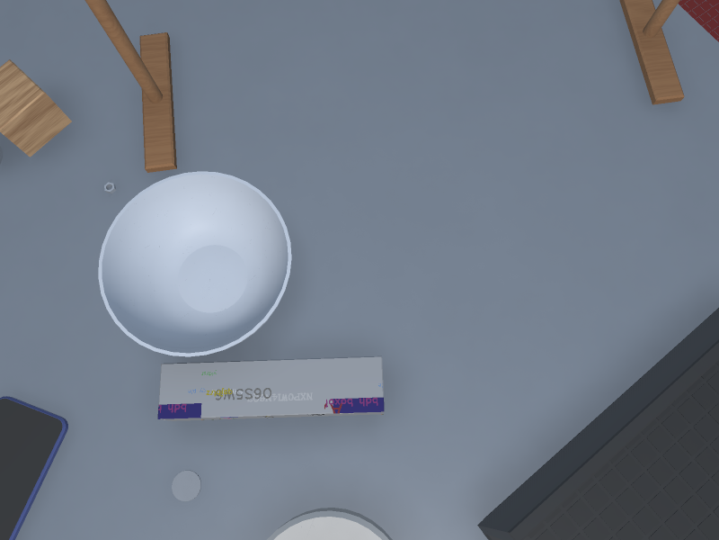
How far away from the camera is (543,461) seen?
0.526 meters

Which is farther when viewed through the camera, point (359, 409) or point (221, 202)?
point (221, 202)

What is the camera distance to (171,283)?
0.573 meters

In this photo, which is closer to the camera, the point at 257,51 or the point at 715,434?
the point at 715,434

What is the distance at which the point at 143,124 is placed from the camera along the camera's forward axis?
616mm

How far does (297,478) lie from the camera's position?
1.725 ft

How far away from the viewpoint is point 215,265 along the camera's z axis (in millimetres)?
578

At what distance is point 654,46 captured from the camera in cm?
62.8

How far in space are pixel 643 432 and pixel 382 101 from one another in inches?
15.90

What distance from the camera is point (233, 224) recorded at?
57.9 centimetres

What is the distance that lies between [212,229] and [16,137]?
0.702ft

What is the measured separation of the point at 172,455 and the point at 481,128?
1.432ft

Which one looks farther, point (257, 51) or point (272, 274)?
point (257, 51)

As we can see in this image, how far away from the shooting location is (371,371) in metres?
0.511

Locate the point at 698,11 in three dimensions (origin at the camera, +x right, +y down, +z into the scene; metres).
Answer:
(0.790, -0.601, 1.392)

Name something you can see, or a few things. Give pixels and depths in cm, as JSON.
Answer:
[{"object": "bowl", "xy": [195, 264], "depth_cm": 57.9}, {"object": "box", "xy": [271, 389], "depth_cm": 50.8}, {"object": "coin", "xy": [186, 485], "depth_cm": 52.4}]

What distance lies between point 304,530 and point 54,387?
26.8cm

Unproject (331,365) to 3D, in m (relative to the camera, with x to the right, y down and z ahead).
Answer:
(-0.024, 0.082, 0.513)
